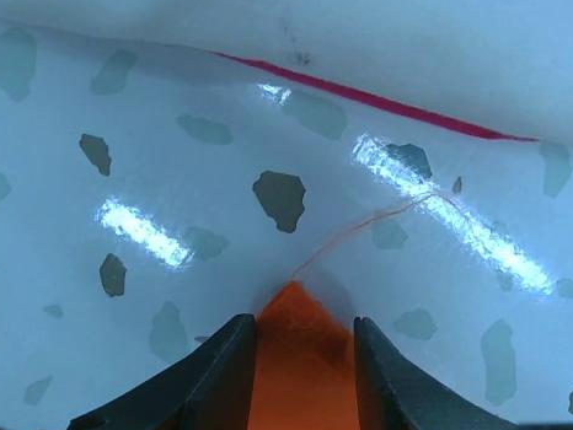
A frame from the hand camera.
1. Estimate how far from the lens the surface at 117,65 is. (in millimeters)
It's 144 mm away.
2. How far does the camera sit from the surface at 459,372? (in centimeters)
I'd say 15.6 cm.
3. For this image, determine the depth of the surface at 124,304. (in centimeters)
Approximately 15.7 cm.
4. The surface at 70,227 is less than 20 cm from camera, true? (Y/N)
Y
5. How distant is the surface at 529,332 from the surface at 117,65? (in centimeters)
About 15.3 cm apart.
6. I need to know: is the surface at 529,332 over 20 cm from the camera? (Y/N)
N
